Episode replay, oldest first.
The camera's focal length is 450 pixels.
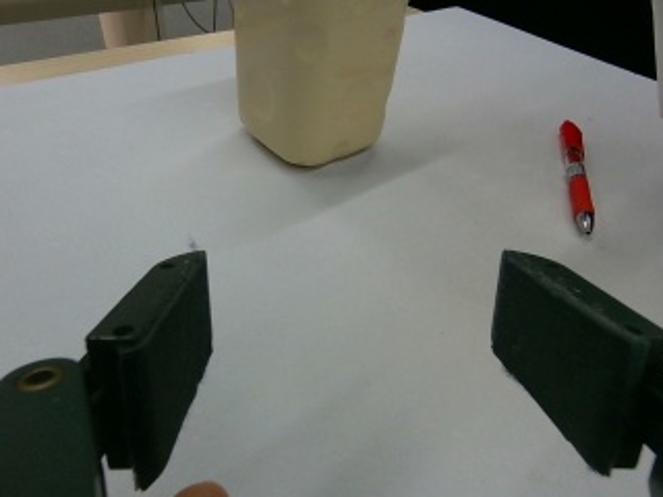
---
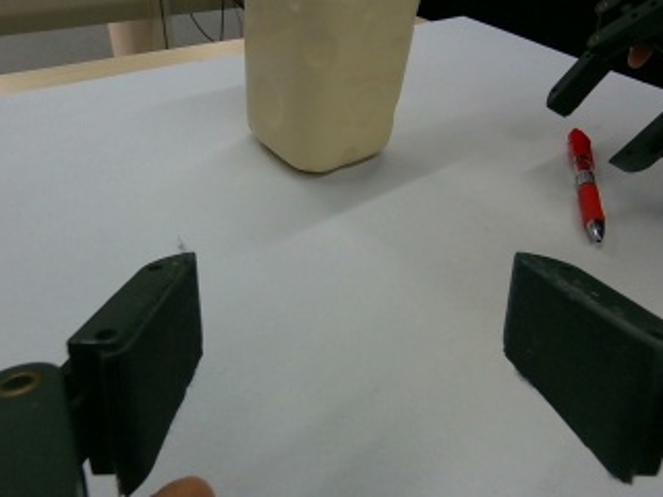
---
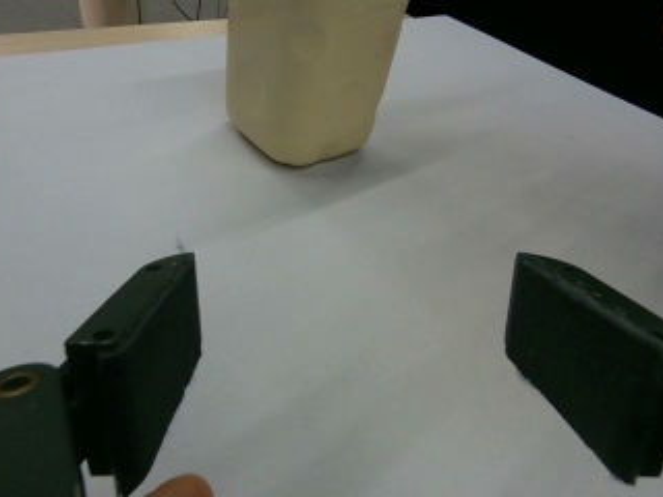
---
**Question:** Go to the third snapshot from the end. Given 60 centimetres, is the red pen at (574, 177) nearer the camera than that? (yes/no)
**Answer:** yes

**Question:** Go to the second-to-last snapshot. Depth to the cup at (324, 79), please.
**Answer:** 24.8 centimetres

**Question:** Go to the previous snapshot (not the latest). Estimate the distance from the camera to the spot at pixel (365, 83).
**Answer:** 26.3 centimetres

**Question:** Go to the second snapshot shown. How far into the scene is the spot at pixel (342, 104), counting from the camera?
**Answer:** 26.2 centimetres

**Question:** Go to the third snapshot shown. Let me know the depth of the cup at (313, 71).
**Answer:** 24.1 centimetres

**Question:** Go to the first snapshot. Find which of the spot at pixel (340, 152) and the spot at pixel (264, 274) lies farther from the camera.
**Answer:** the spot at pixel (340, 152)

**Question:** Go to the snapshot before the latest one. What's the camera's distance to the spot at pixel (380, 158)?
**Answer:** 33.4 centimetres

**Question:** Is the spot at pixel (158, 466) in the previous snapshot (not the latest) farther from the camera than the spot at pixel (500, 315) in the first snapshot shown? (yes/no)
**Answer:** yes

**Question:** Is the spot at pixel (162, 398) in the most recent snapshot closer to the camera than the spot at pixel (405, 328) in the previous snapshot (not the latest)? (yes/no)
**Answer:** yes

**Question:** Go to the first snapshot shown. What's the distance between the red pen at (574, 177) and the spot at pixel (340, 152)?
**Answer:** 16.4 centimetres

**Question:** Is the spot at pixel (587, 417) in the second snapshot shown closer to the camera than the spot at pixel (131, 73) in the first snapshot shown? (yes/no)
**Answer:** yes

